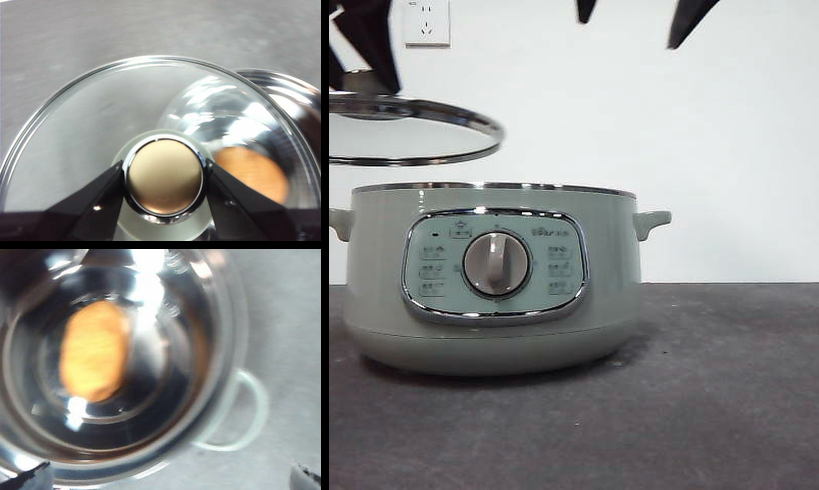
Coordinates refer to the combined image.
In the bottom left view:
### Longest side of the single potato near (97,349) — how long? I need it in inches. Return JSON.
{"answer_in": 3.5}

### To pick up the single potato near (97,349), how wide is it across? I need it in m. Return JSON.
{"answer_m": 0.054}

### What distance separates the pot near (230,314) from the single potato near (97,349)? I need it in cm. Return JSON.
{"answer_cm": 11.3}

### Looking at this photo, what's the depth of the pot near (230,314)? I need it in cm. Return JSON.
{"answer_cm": 27.7}

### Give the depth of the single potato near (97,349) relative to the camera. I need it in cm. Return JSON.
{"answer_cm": 28.6}

